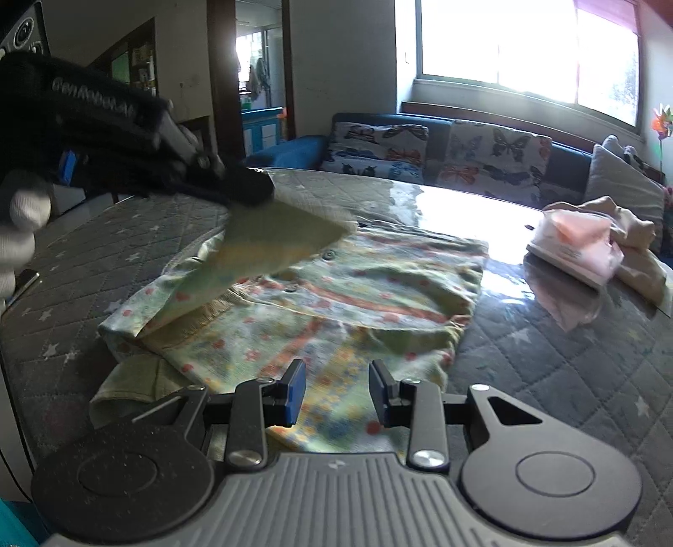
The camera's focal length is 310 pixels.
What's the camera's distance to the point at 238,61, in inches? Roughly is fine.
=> It's roughly 87 in from the lens.
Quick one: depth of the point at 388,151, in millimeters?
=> 1705 mm from the camera.
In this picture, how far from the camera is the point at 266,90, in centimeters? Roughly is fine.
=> Looks like 358 cm.
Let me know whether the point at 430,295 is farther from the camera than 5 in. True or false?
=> True
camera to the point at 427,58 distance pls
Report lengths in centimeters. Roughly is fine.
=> Approximately 205 cm.
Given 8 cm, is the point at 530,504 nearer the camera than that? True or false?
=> True
